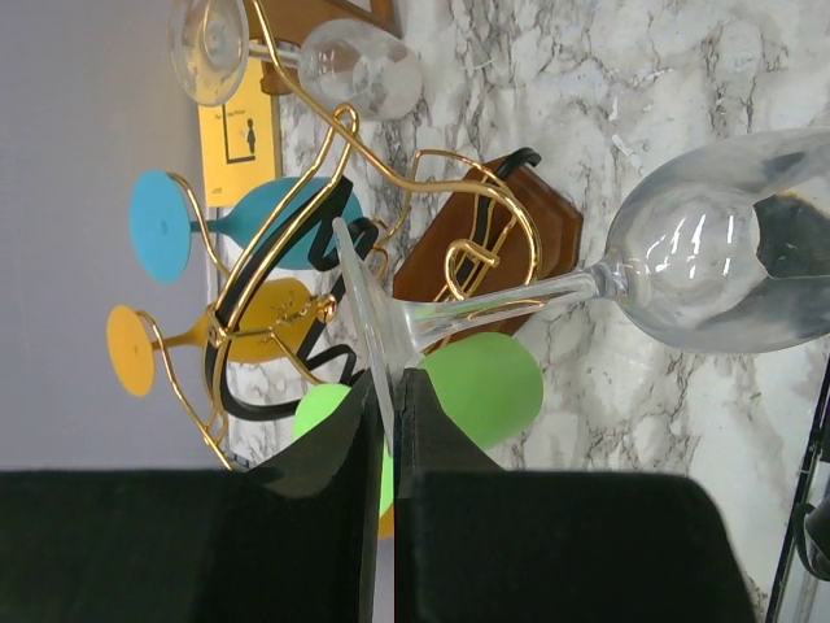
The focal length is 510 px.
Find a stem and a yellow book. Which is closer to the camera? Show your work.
Stem: at (433, 321), depth ≈ 15.1 cm
Yellow book: at (240, 129), depth ≈ 65.6 cm
Depths: 15.1 < 65.6
Closer to the camera: stem
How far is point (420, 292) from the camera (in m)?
0.541
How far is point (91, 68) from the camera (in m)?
0.599
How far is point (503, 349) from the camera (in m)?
0.358
